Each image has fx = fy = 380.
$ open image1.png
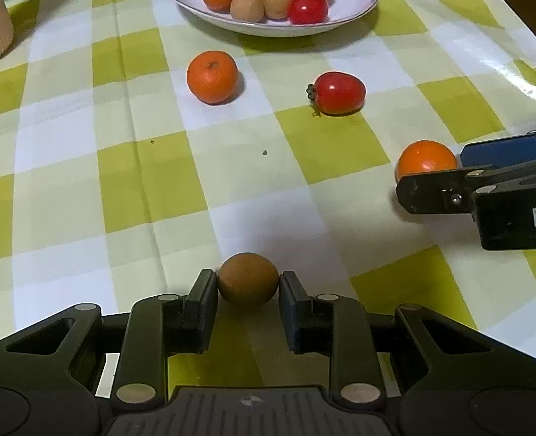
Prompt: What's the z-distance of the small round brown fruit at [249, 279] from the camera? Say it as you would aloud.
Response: fifteen centimetres

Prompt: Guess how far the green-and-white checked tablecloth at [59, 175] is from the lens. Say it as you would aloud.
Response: twenty centimetres

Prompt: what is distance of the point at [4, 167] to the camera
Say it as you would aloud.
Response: twenty centimetres

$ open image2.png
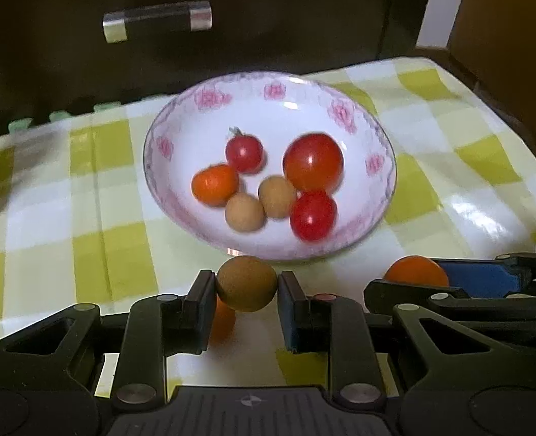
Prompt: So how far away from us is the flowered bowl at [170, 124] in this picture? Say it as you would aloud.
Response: twenty-nine centimetres

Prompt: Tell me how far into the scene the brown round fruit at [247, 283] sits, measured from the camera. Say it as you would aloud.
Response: fifteen centimetres

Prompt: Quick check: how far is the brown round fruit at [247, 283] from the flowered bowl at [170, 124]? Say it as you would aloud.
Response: eighteen centimetres

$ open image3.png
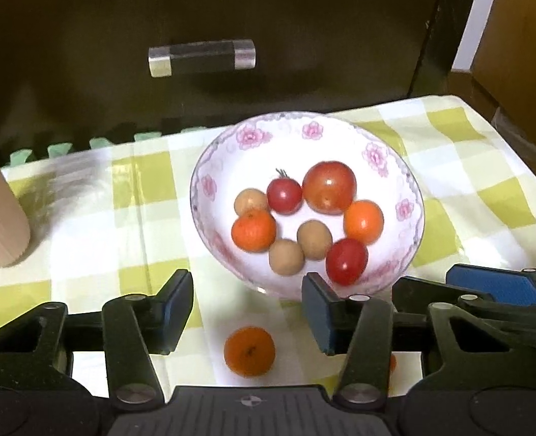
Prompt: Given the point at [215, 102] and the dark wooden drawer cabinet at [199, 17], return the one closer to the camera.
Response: the dark wooden drawer cabinet at [199, 17]

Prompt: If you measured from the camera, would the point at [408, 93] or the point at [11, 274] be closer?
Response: the point at [11, 274]

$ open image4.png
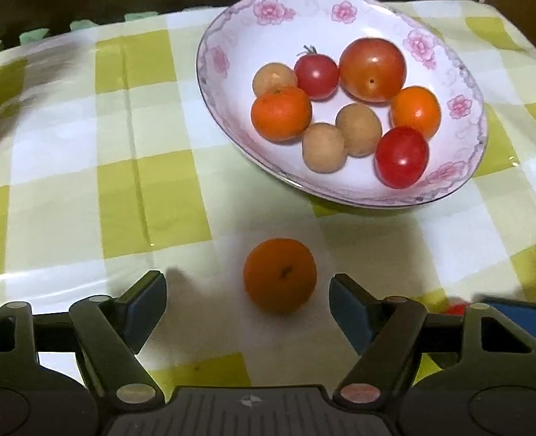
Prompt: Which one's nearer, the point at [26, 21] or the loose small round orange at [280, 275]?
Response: the loose small round orange at [280, 275]

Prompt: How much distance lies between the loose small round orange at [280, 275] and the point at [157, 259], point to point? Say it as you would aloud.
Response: six centimetres

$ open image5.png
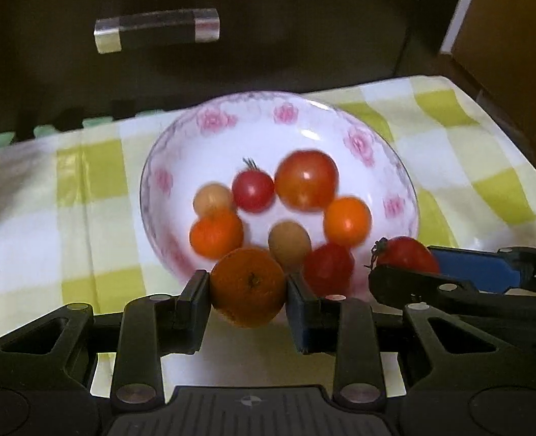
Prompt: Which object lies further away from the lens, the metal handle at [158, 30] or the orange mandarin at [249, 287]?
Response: the metal handle

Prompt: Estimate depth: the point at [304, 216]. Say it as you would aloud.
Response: twenty-six centimetres

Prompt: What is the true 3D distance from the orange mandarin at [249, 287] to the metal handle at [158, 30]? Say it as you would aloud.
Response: nineteen centimetres

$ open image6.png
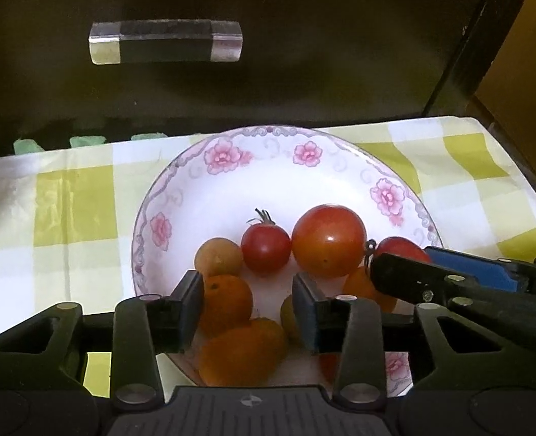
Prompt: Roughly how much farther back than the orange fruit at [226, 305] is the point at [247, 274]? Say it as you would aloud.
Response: four centimetres

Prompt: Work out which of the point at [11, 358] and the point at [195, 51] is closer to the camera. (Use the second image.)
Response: the point at [11, 358]

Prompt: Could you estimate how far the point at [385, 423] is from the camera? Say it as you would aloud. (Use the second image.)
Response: six centimetres

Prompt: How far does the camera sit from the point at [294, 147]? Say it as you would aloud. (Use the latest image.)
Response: twenty-six centimetres

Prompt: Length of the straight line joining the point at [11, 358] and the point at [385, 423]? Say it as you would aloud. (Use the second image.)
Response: seven centimetres

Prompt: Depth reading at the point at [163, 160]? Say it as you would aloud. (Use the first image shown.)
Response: twenty-one centimetres

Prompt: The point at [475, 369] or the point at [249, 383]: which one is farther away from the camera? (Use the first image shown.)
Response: the point at [249, 383]

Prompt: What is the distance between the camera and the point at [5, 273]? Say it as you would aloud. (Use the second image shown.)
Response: twenty-two centimetres

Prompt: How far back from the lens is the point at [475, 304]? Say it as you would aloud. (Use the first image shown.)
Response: eighteen centimetres

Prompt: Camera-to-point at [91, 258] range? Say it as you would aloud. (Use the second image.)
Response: twenty-four centimetres

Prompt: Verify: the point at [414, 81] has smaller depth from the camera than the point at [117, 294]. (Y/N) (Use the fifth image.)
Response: N

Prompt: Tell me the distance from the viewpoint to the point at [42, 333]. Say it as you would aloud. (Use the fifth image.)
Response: eight centimetres

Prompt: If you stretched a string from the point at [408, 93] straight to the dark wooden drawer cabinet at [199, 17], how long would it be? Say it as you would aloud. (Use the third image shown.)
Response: twenty-five centimetres

